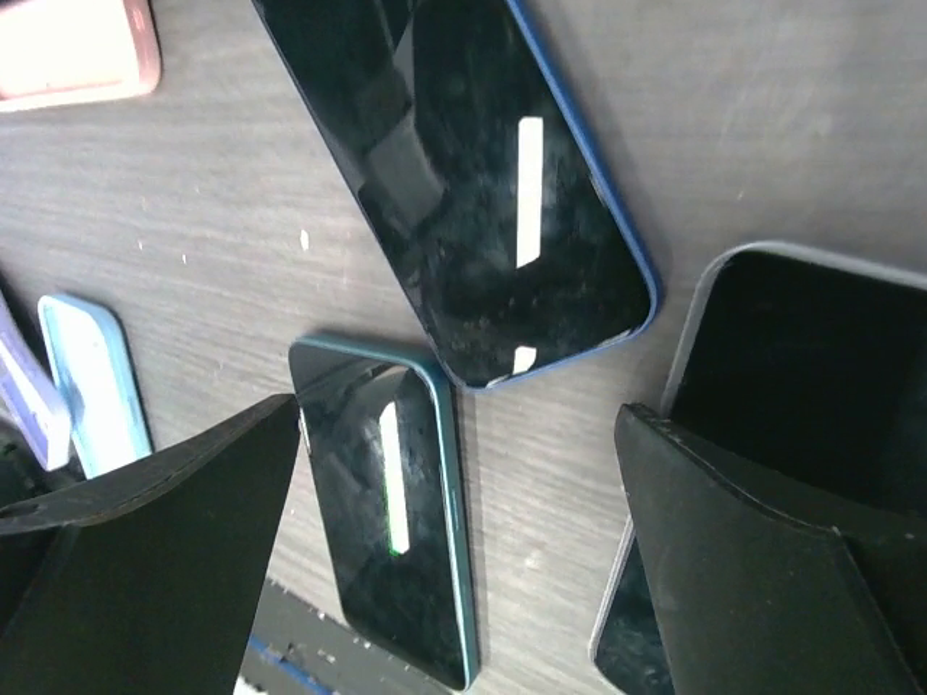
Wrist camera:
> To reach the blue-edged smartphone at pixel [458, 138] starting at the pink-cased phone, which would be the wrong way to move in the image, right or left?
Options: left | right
left
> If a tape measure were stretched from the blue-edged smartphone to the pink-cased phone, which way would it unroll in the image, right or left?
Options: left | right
left
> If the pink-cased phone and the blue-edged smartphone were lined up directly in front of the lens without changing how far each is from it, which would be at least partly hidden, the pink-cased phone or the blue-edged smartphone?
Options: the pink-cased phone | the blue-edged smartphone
the pink-cased phone
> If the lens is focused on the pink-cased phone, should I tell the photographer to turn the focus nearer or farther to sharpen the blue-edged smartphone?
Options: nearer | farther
nearer
